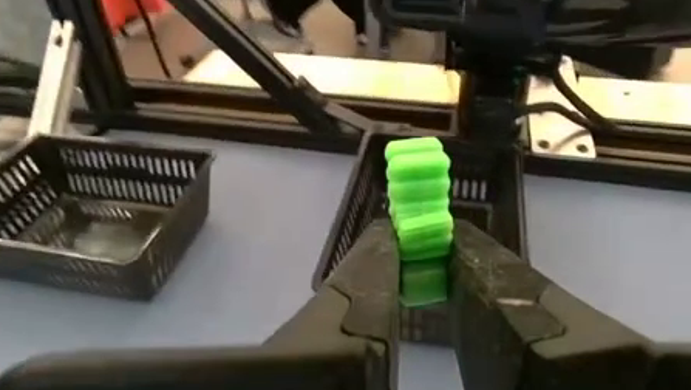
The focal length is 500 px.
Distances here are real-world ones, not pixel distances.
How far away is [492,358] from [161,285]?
299 millimetres

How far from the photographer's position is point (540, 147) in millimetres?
398

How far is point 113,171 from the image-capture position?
38.9cm

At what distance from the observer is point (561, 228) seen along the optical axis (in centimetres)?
35.8

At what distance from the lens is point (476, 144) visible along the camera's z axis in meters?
0.36

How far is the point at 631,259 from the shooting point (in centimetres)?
33.1

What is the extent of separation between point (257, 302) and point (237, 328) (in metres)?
0.02

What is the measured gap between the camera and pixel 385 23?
0.20 metres

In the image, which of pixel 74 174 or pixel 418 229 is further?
pixel 74 174

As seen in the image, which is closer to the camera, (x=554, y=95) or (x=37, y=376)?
(x=37, y=376)

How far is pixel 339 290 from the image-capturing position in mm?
74

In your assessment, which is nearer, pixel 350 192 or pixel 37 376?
pixel 37 376

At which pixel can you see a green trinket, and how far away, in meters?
[418,205], 0.099 meters

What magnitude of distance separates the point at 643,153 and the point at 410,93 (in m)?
0.22

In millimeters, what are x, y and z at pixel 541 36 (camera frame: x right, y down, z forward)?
(76, -61, 188)

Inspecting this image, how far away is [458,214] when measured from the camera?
37.2 cm

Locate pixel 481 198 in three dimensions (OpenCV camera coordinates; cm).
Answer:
(10.3, 0.3, 37.6)

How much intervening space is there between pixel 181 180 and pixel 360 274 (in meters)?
0.32
